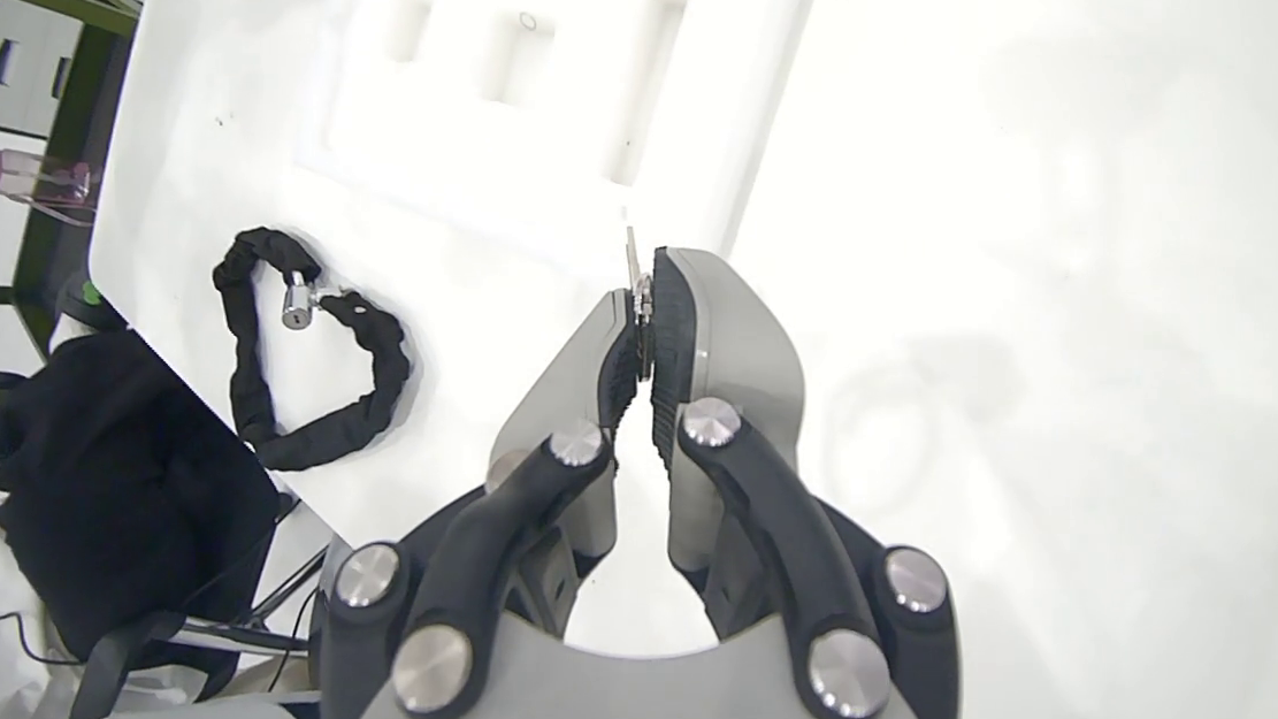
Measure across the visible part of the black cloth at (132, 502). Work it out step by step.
Actual span ≈ 33.7 cm
Opposite edges: (49, 358), (197, 614)
Apparent span = √((197 − 49)² + (614 − 358)²) = 296 px
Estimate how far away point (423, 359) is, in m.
0.383
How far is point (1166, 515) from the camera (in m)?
0.214
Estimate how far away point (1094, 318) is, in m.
0.225
